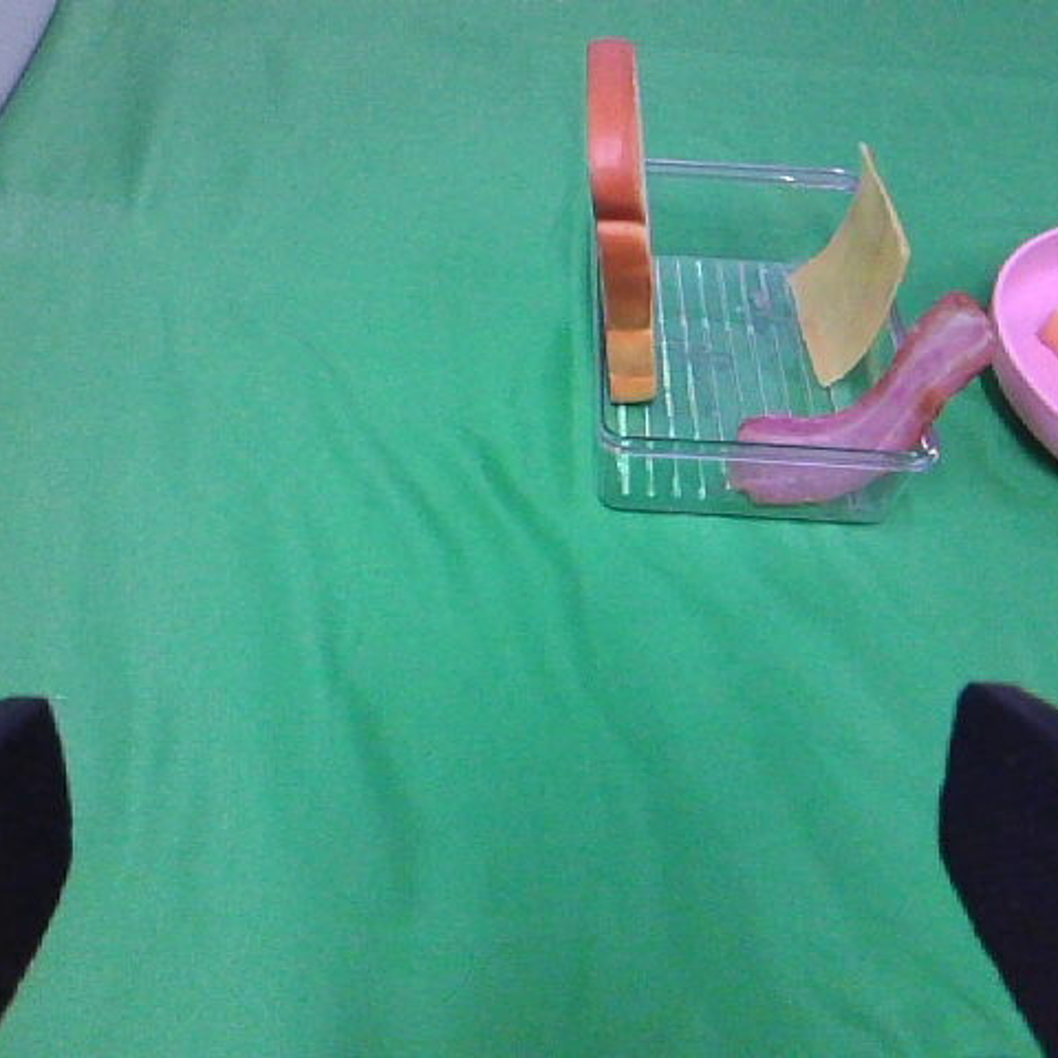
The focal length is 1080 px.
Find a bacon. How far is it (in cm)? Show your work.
Position in the image: (953, 342)
Edge pixels: (745, 491), (995, 333)
Span in pixels = √((995 − 745)² + (491 − 333)²) = 296 px
Actual span ≈ 11.2 cm
Distance = focal length × actual span ÷ span in pixels = 1080 × 11.2 ÷ 296 = 40.9 cm
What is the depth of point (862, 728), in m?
0.403
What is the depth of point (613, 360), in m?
0.479
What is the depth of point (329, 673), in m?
0.405
